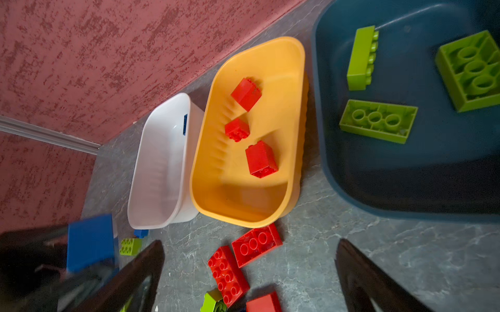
Q1. Rotate the picture 90 degrees clockwise: which edge, top or bottom, is the green brick at (379, 120) now closer to?
(A) bottom
(B) top
A1. (A)

Q2. In the camera's view, shifting the gripper which way, left or right, would widen the sideways gap to the green brick at (379, 120)?
(A) right
(B) left
A2. (B)

